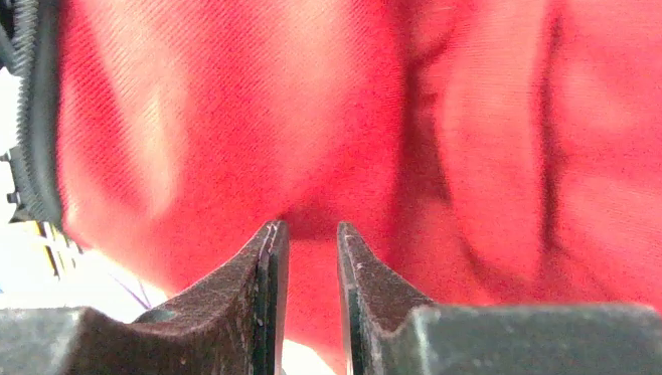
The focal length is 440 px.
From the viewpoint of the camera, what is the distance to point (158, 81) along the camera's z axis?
12.8cm

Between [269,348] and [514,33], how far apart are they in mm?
122

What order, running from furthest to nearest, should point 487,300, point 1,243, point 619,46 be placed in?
point 1,243 > point 487,300 > point 619,46

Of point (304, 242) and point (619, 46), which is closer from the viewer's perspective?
point (619, 46)

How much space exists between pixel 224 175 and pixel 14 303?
2.557ft

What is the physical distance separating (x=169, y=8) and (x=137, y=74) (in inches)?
0.84

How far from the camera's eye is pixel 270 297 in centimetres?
10.5

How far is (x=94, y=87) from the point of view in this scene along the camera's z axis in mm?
123

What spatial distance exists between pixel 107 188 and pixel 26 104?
3.2 cm

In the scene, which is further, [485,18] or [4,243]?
[4,243]

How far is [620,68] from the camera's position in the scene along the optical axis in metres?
0.127

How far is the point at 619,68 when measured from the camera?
0.127 metres

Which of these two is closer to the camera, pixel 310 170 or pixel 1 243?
pixel 310 170

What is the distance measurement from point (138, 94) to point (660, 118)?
15.2 centimetres

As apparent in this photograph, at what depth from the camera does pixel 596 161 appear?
13.9 cm

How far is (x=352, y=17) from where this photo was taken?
14.2 centimetres

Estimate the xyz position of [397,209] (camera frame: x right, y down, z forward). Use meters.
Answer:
(0.028, 0.009, 0.184)

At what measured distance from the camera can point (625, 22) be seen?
4.84 inches

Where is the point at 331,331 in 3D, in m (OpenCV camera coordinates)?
(0.000, 0.055, 0.169)

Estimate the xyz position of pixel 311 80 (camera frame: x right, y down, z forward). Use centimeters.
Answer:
(-0.7, -3.5, 14.4)

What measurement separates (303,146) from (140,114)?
5.3cm

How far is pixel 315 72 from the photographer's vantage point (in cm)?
14.4

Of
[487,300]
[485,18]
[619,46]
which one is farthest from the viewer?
[487,300]
